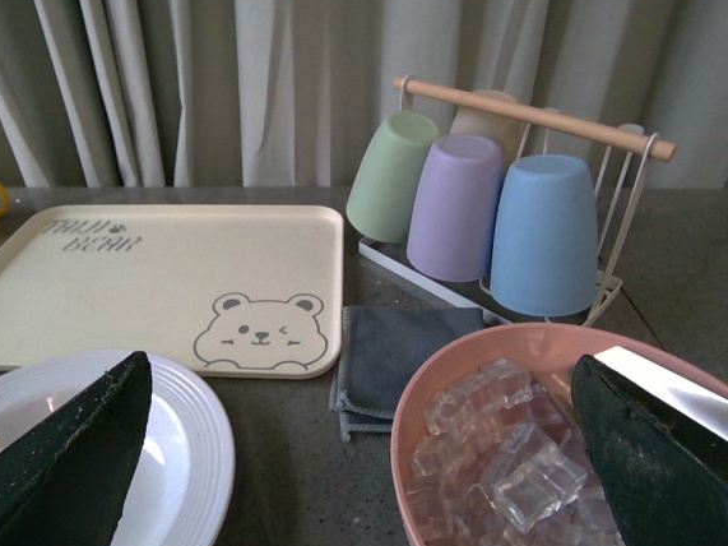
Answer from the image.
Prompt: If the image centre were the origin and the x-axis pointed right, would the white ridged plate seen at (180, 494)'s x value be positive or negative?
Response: negative

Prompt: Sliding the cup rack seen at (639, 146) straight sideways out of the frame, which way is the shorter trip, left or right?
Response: right

